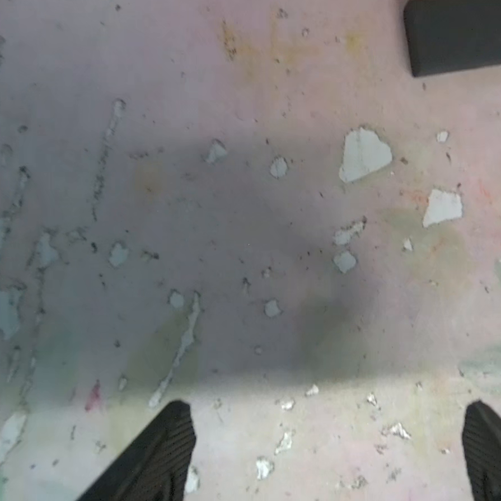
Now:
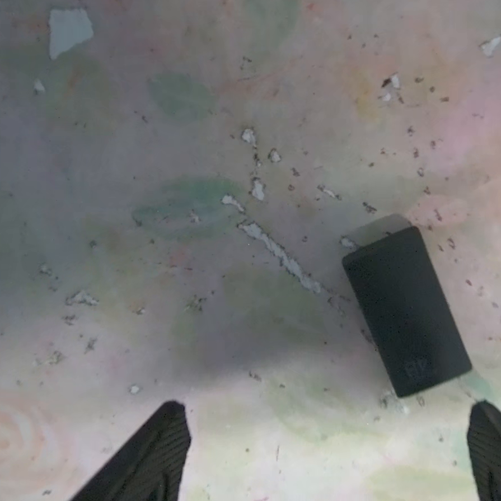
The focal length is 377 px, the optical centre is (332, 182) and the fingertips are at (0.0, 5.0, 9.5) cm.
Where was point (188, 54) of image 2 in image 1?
out of view
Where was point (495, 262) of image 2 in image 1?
out of view
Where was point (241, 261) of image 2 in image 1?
out of view
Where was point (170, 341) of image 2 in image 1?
[464, 482]
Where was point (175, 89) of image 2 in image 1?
out of view
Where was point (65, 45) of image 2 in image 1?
[437, 218]
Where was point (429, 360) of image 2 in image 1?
out of view
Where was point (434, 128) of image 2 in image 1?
out of view
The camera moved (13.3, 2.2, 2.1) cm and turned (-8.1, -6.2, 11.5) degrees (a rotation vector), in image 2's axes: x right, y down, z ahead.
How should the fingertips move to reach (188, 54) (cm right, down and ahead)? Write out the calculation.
Match in image 1: out of view, so can't triangulate
Estimated depth ≈ 11.2 cm
Right of the camera ≈ -4.3 cm
Down from the camera ≈ -3.6 cm
From the fingertips = (right, down, depth) − fingertips = (-4.3, -3.6, 11.2) − (0.0, 5.0, 9.5) = (-4.3, -8.6, 1.7) cm
Between the fingers? no
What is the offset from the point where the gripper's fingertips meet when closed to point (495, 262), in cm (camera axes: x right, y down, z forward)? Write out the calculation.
Match in image 1: out of view, so can't triangulate
Estimated depth ≈ 11.7 cm
Right of the camera ≈ 5.1 cm
Down from the camera ≈ 2.3 cm
From the fingertips = (right, down, depth) − fingertips = (5.1, 2.3, 11.7) − (0.0, 5.0, 9.5) = (5.1, -2.7, 2.2) cm
Between the fingers? no
